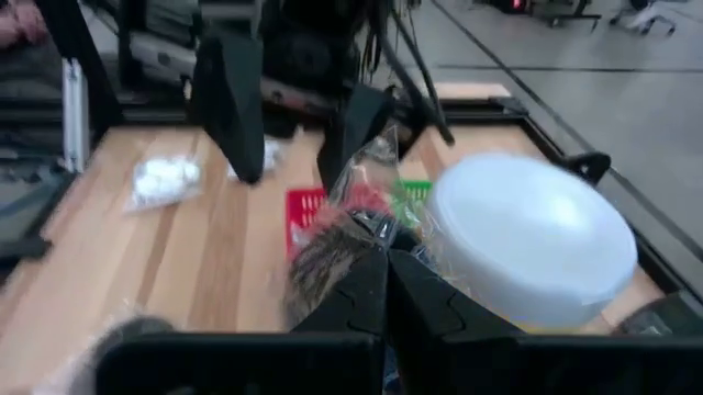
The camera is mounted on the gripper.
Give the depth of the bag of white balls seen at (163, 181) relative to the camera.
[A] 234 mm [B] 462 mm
B
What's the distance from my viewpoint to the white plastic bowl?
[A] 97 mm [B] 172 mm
B
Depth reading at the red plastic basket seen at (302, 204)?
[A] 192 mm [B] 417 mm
B
